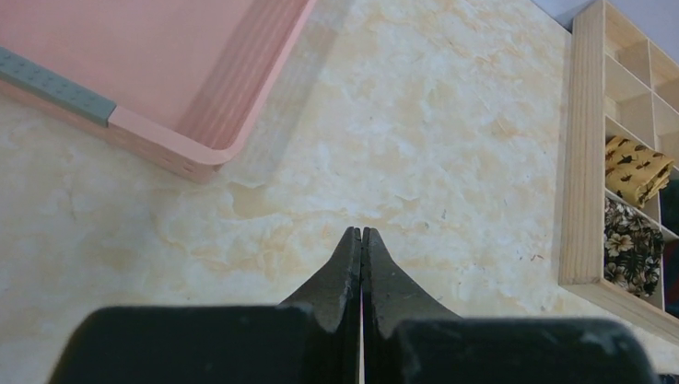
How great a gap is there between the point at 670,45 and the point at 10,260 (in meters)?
0.853

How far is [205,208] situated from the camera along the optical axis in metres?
0.296

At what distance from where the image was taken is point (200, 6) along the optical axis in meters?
0.334

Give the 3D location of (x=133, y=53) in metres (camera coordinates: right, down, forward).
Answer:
(-0.153, -0.103, 0.301)

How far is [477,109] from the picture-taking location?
45.0 centimetres

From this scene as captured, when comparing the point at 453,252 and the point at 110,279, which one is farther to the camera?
the point at 453,252

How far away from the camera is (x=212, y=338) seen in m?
0.034

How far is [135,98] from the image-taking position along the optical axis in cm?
29.4

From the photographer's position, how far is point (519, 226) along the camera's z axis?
0.429 m

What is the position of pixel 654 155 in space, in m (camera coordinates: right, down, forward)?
(0.382, -0.045, 0.457)

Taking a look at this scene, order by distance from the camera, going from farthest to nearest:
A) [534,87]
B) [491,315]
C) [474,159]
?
[534,87] → [474,159] → [491,315]

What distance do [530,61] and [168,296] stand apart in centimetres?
51.5

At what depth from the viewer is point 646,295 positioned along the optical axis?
15.57 inches

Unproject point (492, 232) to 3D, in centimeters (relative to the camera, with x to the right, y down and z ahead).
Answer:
(16.1, 4.3, 41.0)

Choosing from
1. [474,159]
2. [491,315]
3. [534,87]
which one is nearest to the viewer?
[491,315]

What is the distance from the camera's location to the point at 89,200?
0.267 meters

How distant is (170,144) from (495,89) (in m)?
0.394

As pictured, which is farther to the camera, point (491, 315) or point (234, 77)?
point (491, 315)

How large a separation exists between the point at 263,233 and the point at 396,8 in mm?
296

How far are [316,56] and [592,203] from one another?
1.133ft

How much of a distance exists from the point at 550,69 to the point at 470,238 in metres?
0.310

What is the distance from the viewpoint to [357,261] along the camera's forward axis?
0.112 metres

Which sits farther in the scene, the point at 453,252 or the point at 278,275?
the point at 453,252
